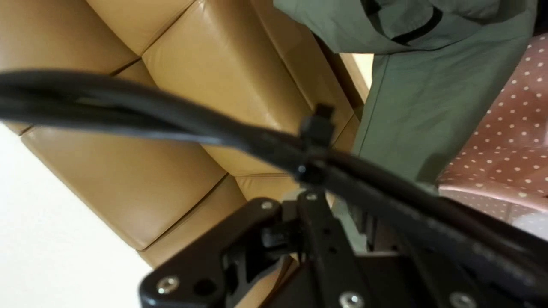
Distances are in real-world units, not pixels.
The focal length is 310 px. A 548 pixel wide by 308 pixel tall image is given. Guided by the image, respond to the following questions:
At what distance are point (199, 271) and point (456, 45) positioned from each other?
0.350 m

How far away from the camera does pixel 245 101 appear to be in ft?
3.096

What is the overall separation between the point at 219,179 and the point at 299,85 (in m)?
0.566

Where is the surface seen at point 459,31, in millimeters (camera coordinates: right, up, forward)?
(187, 126, 321)

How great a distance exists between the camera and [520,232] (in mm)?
104

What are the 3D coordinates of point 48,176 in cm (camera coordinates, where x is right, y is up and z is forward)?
(-78.9, -7.5, 109.1)

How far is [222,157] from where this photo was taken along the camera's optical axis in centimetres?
124.9

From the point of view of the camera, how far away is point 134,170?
113.1 cm

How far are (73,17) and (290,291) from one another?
121.4cm

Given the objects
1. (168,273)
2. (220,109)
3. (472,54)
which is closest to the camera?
(168,273)

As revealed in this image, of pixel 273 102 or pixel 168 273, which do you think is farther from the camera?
pixel 273 102

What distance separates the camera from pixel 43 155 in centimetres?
101.0

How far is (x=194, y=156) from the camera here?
125.8 cm

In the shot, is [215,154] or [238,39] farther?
[215,154]

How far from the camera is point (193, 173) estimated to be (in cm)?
125.5

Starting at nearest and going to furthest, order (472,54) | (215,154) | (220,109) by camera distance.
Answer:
(472,54) → (220,109) → (215,154)

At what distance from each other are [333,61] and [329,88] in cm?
11.9

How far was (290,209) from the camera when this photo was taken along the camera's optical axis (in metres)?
0.127

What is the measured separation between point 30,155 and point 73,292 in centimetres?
53.4

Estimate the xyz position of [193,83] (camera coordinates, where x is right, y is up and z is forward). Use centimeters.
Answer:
(-26.6, 23.3, 101.8)

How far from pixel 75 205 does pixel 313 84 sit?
951 mm

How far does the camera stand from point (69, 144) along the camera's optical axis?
1.027m

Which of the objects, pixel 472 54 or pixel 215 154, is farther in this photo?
pixel 215 154
